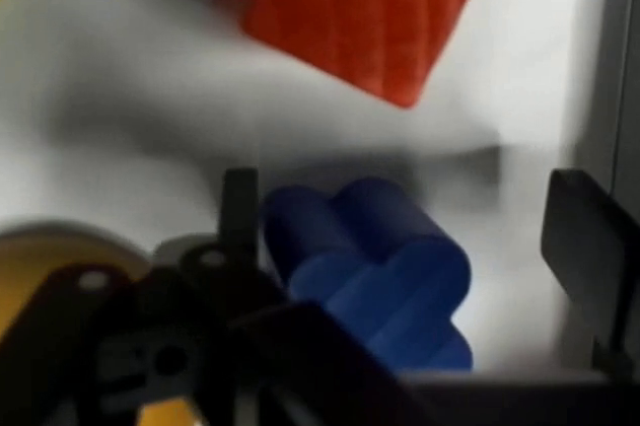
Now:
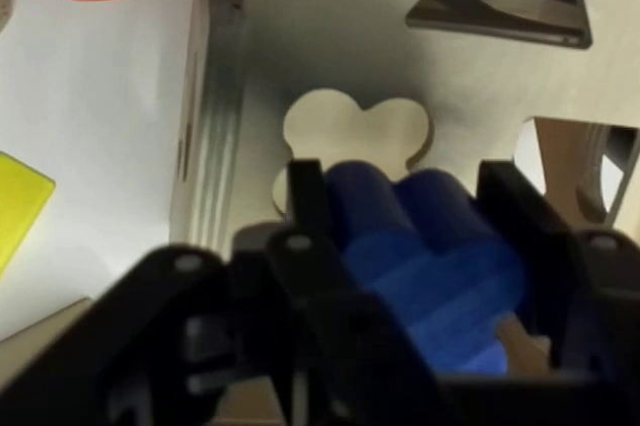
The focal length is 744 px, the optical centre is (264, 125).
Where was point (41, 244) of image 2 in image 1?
out of view
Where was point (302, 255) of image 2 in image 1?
on the gripper
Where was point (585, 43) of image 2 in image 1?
out of view
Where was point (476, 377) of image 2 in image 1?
on the gripper
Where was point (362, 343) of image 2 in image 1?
on the gripper
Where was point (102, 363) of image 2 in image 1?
on the gripper
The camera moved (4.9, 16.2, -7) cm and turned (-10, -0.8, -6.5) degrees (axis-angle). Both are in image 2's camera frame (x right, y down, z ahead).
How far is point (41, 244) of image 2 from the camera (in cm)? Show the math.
Same point in image 1: out of view, so can't triangulate
Estimated depth ≈ 33.4 cm
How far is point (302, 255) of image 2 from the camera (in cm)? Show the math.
Same point in image 1: it moves with the camera, so can't triangulate
Estimated depth ≈ 12.3 cm
